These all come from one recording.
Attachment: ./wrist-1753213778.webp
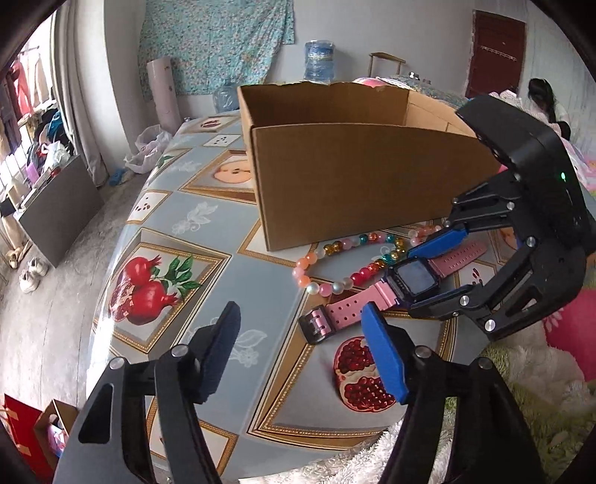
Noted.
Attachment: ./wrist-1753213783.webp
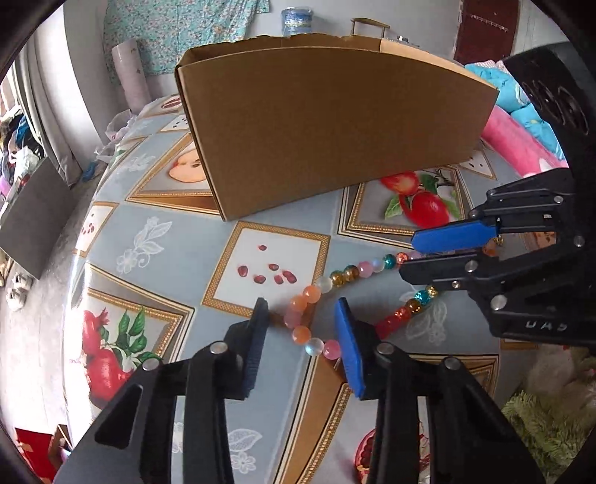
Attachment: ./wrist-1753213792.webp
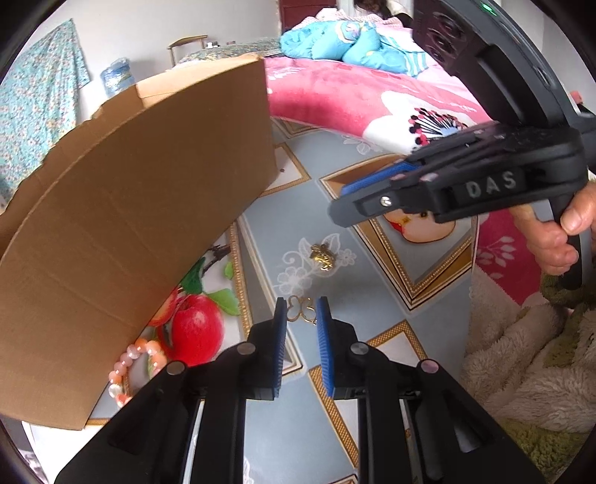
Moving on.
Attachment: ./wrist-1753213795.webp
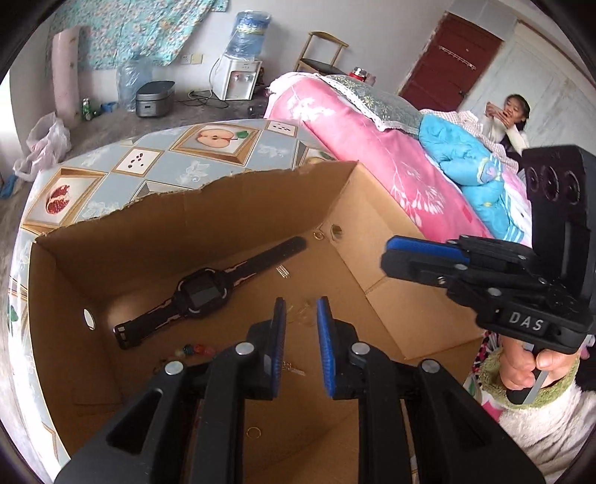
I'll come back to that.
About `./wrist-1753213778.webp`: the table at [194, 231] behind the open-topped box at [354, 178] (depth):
6 centimeters
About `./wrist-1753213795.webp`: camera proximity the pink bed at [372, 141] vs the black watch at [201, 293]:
the black watch
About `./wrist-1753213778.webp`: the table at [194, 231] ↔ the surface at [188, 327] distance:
11 centimeters
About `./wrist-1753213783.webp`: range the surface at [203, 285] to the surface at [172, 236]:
5 centimeters
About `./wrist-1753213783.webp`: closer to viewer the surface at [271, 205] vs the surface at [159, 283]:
the surface at [159, 283]
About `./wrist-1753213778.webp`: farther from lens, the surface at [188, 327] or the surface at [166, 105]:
the surface at [166, 105]
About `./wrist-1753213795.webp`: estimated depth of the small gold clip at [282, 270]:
25 centimeters
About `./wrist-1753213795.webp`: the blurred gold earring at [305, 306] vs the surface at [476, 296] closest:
the surface at [476, 296]
